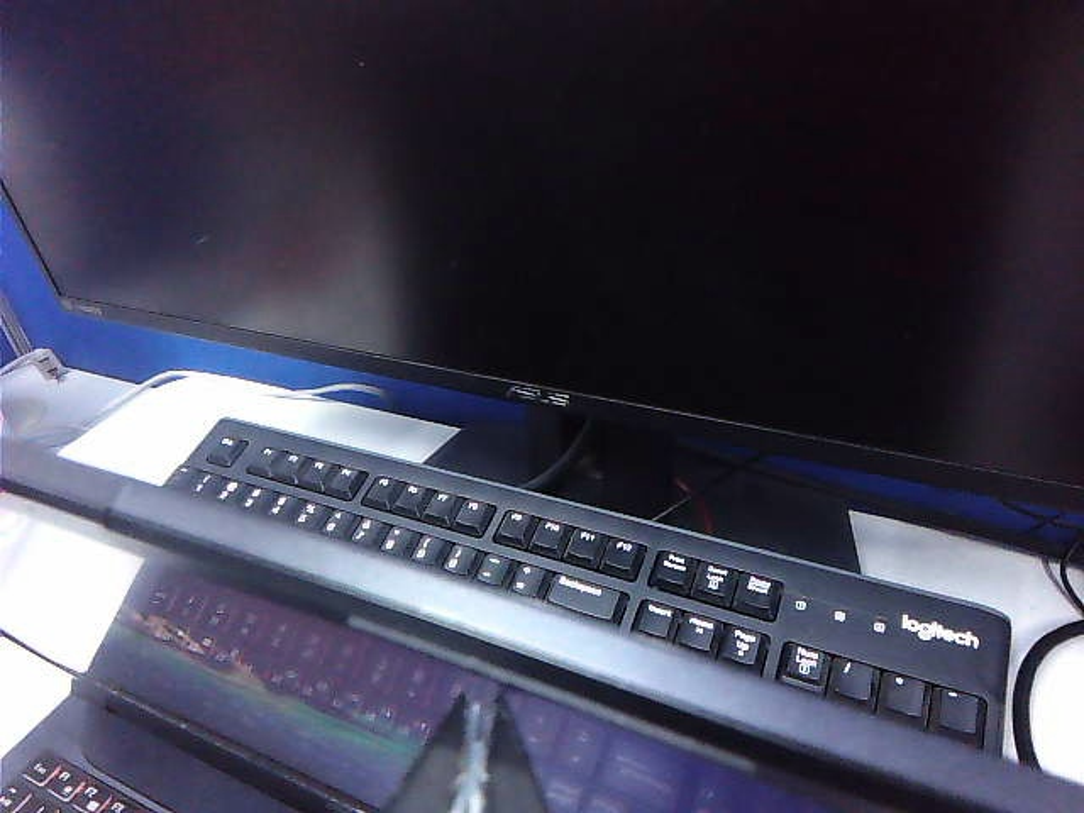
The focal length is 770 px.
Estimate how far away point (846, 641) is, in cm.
32.2
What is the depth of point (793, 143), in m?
0.22
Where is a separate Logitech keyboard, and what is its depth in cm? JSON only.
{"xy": [917, 659], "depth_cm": 31.2}
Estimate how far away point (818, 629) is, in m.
0.33
